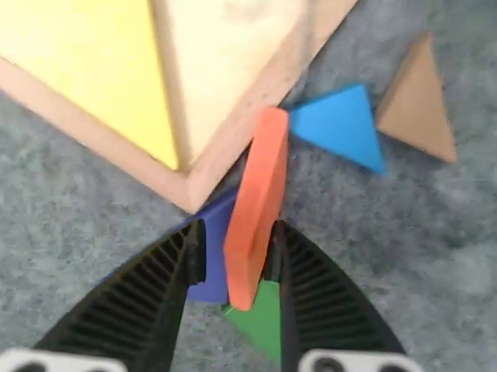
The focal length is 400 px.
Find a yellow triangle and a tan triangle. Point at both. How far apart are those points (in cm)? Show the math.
Yellow triangle: pixel (66, 18), depth ≈ 12.2 cm
Tan triangle: pixel (411, 112), depth ≈ 14.0 cm
Gap across the image ≈ 11.5 cm
Depth gap = 14.0 - 12.2 = 1.8 cm
Straight-line distance = √(gap across the image² + depth gap²) = √(11.5² + 1.8²) = 11.6 cm
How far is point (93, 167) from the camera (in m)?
0.14
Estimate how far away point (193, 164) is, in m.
0.14
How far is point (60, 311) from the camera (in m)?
0.16
